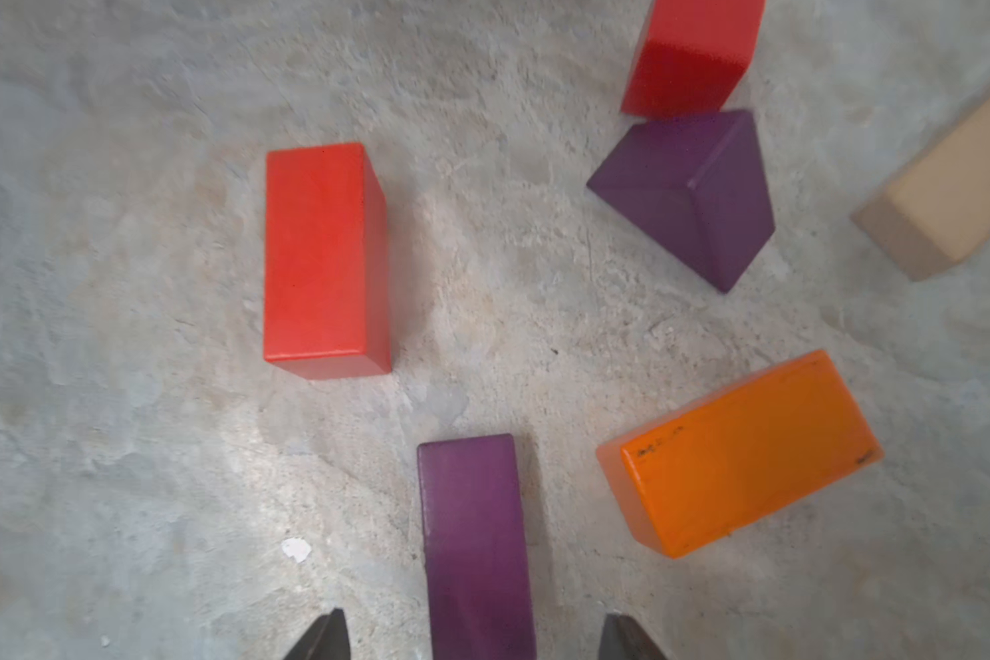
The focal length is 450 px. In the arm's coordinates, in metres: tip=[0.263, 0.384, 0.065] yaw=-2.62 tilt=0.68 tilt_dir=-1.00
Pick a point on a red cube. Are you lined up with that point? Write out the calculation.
Red cube: pixel (693, 32)
Where the gripper would land if lowered straight down: (485, 589)
Offset right in the picture ~ 0.061 m
Offset up in the picture ~ 0.147 m
Picture right, in the arm's axes = (cos(yaw), sin(yaw)) = (cos(-2.62), sin(-2.62)) = (-0.867, -0.498)
Picture up, in the arm's axes = (-sin(yaw), cos(yaw)) = (0.498, -0.867)
Move = offset right * picture right + offset up * picture up = 0.061 * (-0.867, -0.498) + 0.147 * (0.498, -0.867) = (0.020, -0.158) m
Target = tip + move = (0.263, 0.384) + (0.020, -0.158) = (0.283, 0.226) m
Length of the move = sqrt(0.020**2 + (-0.158)**2) = 0.159 m
Lined up (within 0.02 m)? 0.159 >= 0.02, so no
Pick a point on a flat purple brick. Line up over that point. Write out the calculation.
Flat purple brick: pixel (476, 551)
Where the gripper would land if lowered straight down: (485, 589)
Offset right in the picture ~ -0.003 m
Offset up in the picture ~ 0.010 m
Picture right, in the arm's axes = (cos(yaw), sin(yaw)) = (cos(-2.62), sin(-2.62)) = (-0.867, -0.498)
Picture up, in the arm's axes = (-sin(yaw), cos(yaw)) = (0.498, -0.867)
Move = offset right * picture right + offset up * picture up = -0.003 * (-0.867, -0.498) + 0.010 * (0.498, -0.867) = (0.008, -0.007) m
Target = tip + move = (0.263, 0.384) + (0.008, -0.007) = (0.271, 0.377) m
Length of the move = sqrt(0.008**2 + (-0.007)**2) = 0.011 m
Lined up to begin with (within 0.02 m)? 0.011 < 0.02, so yes
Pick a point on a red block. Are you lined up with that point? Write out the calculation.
Red block: pixel (323, 262)
Where the gripper would land if lowered straight down: (485, 589)
Offset right in the picture ~ -0.046 m
Offset up in the picture ~ 0.083 m
Picture right, in the arm's axes = (cos(yaw), sin(yaw)) = (cos(-2.62), sin(-2.62)) = (-0.867, -0.498)
Picture up, in the arm's axes = (-sin(yaw), cos(yaw)) = (0.498, -0.867)
Move = offset right * picture right + offset up * picture up = -0.046 * (-0.867, -0.498) + 0.083 * (0.498, -0.867) = (0.081, -0.049) m
Target = tip + move = (0.263, 0.384) + (0.081, -0.049) = (0.344, 0.335) m
Length of the move = sqrt(0.081**2 + (-0.049)**2) = 0.095 m
Lined up (within 0.02 m)? 0.095 >= 0.02, so no
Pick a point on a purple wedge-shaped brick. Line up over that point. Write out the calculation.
Purple wedge-shaped brick: pixel (693, 192)
Where the gripper would land if lowered straight down: (485, 589)
Offset right in the picture ~ 0.058 m
Offset up in the picture ~ 0.101 m
Picture right, in the arm's axes = (cos(yaw), sin(yaw)) = (cos(-2.62), sin(-2.62)) = (-0.867, -0.498)
Picture up, in the arm's axes = (-sin(yaw), cos(yaw)) = (0.498, -0.867)
Move = offset right * picture right + offset up * picture up = 0.058 * (-0.867, -0.498) + 0.101 * (0.498, -0.867) = (0.000, -0.116) m
Target = tip + move = (0.263, 0.384) + (0.000, -0.116) = (0.263, 0.268) m
Length of the move = sqrt(0.000**2 + (-0.116)**2) = 0.116 m
Lined up to begin with (within 0.02 m)? 0.116 >= 0.02, so no
